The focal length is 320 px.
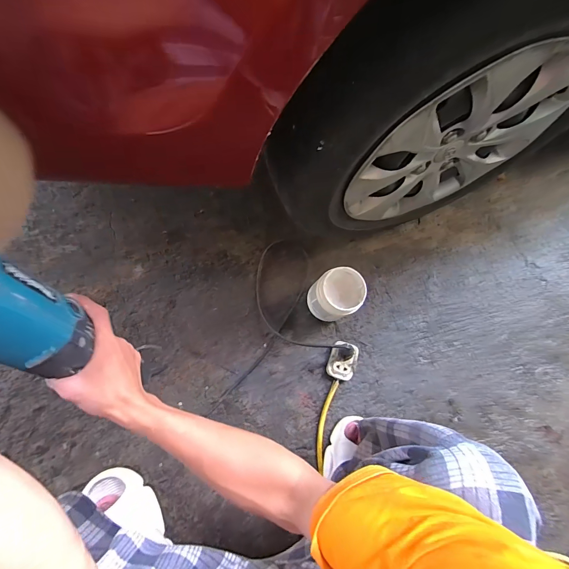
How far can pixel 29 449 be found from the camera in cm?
60.9

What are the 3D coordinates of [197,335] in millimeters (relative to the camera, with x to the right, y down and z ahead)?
(-191, 112, 701)

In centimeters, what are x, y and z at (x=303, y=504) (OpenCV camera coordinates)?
(2.0, 24.0, 34.6)

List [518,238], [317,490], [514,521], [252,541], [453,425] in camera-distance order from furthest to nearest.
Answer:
[518,238], [453,425], [252,541], [317,490], [514,521]

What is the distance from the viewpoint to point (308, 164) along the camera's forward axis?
0.435m

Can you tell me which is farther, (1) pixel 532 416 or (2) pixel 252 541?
(1) pixel 532 416

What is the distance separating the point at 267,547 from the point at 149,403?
0.426 m

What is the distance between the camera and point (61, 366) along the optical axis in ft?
1.153

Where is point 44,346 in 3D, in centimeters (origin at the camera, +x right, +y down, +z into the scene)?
(-24.5, 6.4, 32.5)

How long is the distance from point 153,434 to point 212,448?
0.235 ft

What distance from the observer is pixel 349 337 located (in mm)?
744

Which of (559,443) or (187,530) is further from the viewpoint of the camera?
(559,443)

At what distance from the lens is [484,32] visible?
13.95 inches

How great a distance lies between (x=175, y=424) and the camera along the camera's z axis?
38.3 cm

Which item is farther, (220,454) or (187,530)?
(187,530)

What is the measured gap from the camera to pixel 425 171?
568mm

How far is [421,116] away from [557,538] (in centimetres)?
87.1

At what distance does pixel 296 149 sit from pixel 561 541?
931 mm

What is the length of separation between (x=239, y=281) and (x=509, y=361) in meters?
0.675

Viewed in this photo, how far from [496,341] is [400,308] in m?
0.250

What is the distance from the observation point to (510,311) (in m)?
0.798

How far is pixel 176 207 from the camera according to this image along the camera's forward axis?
0.749 m

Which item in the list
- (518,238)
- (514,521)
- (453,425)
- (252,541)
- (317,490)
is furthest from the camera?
(518,238)
